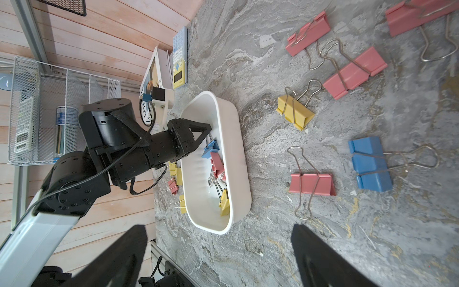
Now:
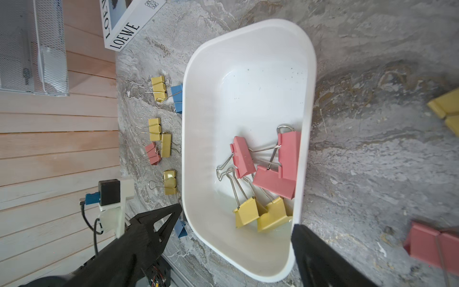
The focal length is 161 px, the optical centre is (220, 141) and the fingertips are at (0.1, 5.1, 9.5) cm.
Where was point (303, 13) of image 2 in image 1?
[229, 82]
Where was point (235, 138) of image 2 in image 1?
[211, 153]
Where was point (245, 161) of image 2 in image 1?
[216, 166]
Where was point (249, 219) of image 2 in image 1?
[223, 205]
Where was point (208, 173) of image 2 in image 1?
[202, 185]
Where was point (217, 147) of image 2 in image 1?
[206, 166]
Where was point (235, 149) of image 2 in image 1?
[212, 160]
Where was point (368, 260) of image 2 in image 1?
[287, 209]
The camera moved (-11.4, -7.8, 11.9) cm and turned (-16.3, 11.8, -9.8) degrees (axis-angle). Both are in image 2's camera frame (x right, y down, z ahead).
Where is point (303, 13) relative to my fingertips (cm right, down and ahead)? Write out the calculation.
Match in image 1: (229, 82)
Lens distortion: small
Without the rotation = (229, 82) rotated by (16.3, -11.8, 9.8) degrees = (210, 22)
Parallax in x = 210 − 303 = -93 px
Pixels from centre = 210 − 220 = -10 px
Depth = (focal length × move right − pixels from centre × move ahead) ÷ parallax = (161 × (-11.4) − (-10) × 11.9) ÷ (-93) = (-1835.4 − (-119)) ÷ (-93) = -1716.4 ÷ (-93) = 18.5 cm
Right of the camera ≈ 9.7 cm
Down from the camera ≈ -13.8 cm
Offset = (right, down, depth) − fingertips = (9.7, -13.8, 18.5) − (0.1, 5.1, 9.5) = (9.6, -18.9, 9.0) cm
Between the fingers? no
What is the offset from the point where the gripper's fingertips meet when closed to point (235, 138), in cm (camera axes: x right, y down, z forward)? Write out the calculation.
Match in image 1: (211, 153)
Lens distortion: small
Without the rotation = (211, 153) rotated by (16.3, -11.8, 9.8) degrees = (178, 102)
Parallax in x = 178 − 235 = -57 px
Pixels from centre = 178 − 220 = -42 px
Depth = (focal length × move right − pixels from centre × move ahead) ÷ parallax = (161 × (-11.4) − (-42) × 11.9) ÷ (-57) = (-1835.4 − (-499.8)) ÷ (-57) = -1335.6 ÷ (-57) = 23.4 cm
Right of the camera = (x − centre x) × depth ÷ focal length = (235 − 220) × 23.4 ÷ 161 = 2.2 cm
Down from the camera = (y − centre y) × depth ÷ focal length = (138 − 141) × 23.4 ÷ 161 = -0.4 cm
Offset = (right, down, depth) − fingertips = (2.2, -0.4, 23.4) − (0.1, 5.1, 9.5) = (2.1, -5.5, 13.9) cm
Between the fingers? no
